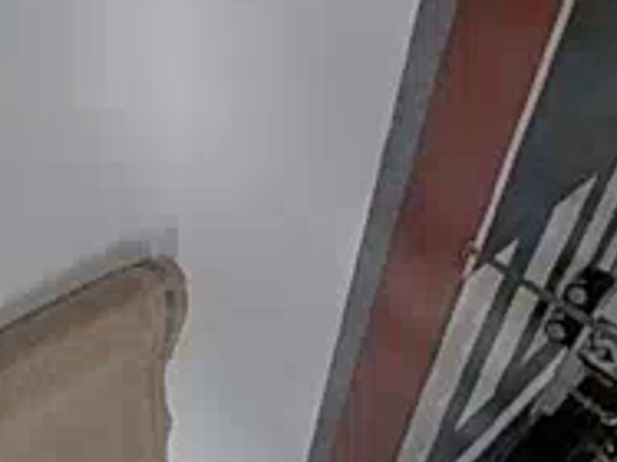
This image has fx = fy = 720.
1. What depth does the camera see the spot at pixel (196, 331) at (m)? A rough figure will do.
0.5 metres
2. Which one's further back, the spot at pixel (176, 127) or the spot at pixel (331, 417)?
the spot at pixel (331, 417)
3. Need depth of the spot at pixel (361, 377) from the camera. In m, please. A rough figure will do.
3.6 metres
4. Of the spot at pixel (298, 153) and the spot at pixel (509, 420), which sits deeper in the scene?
the spot at pixel (509, 420)
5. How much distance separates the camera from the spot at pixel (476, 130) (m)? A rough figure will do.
3.0 metres
